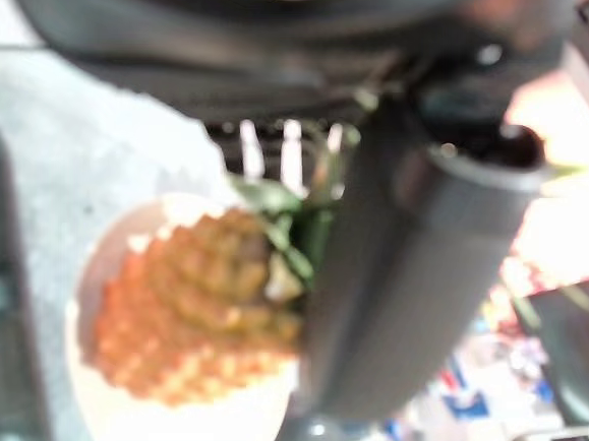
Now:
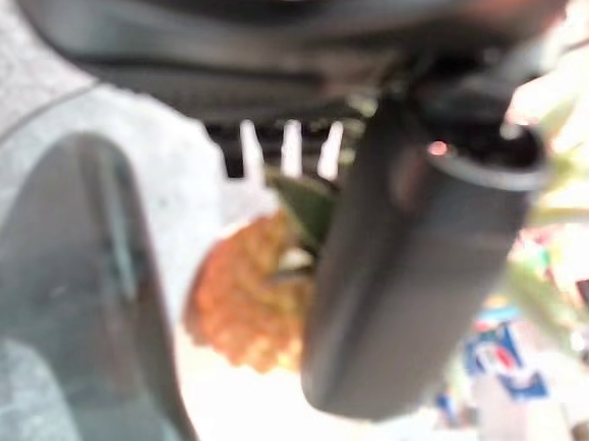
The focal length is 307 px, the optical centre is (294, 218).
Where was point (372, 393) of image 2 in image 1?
on the gripper
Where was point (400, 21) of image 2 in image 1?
on the gripper
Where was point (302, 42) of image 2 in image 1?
on the gripper
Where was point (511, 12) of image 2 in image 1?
on the gripper
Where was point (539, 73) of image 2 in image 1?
on the gripper
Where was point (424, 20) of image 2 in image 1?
on the gripper
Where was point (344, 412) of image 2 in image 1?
on the gripper
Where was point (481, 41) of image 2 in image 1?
on the gripper
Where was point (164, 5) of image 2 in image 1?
on the gripper
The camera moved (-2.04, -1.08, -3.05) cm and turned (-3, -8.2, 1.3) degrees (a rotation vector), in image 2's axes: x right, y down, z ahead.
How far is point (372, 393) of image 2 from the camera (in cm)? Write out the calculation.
Same point in image 1: it moves with the camera, so can't triangulate
Depth by eye ≈ 7.6 cm
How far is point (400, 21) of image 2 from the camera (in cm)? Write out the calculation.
Same point in image 1: it moves with the camera, so can't triangulate
Depth by eye ≈ 4.2 cm
